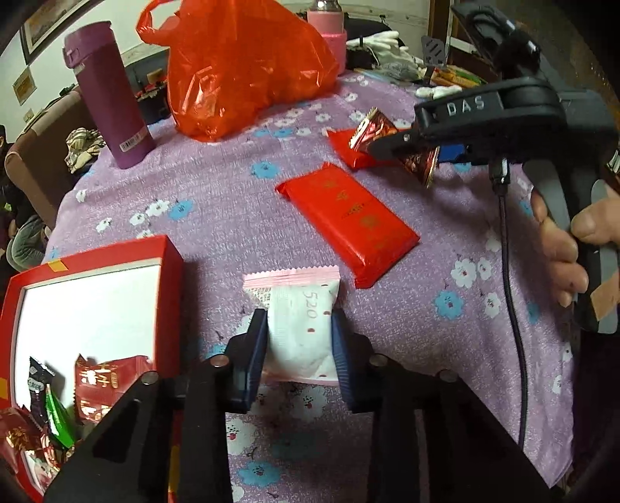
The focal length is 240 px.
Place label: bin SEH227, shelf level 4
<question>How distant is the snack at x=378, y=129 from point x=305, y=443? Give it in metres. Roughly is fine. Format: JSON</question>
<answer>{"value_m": 0.22}</answer>
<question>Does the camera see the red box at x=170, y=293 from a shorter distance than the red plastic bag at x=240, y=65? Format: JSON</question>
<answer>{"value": true}</answer>
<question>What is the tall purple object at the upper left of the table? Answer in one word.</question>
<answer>Bottle</answer>
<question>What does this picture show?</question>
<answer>Black gripper jaws are around a small pink and white packet on a flowered tablecloth, with other wrapped snacks, a red-rimmed box, a bag and bottles nearby, while a hand holds another gripper on the right.</answer>
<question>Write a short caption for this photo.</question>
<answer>A gripper reaches for a wrapped snack on a table.</answer>
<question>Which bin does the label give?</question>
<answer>The label gives bin SEH227.</answer>
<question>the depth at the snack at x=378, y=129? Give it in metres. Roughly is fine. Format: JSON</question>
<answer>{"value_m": 0.17}</answer>
